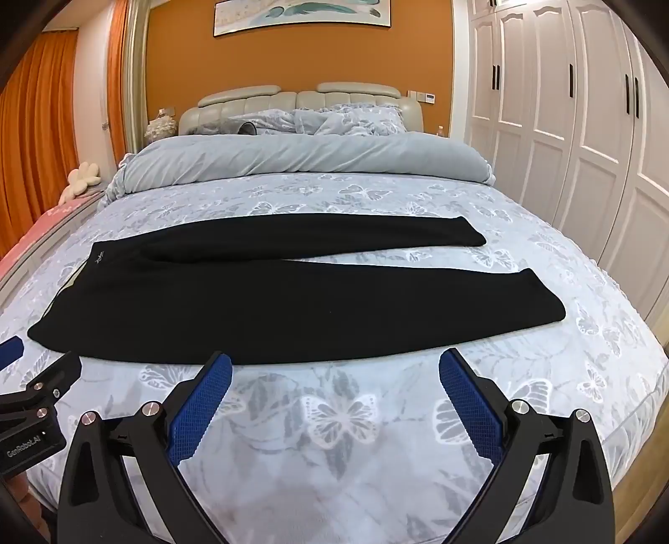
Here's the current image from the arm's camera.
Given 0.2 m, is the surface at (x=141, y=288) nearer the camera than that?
No

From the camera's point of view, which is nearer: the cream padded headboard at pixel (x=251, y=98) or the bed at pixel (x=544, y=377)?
The bed

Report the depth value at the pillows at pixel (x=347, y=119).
Around 1.188 m

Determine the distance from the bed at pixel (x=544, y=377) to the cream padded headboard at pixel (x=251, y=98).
Around 2.119 m

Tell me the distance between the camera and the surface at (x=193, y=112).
Around 1.475 m

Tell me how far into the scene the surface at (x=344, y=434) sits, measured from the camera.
Around 0.197 m

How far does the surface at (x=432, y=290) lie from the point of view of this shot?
Around 0.342 m

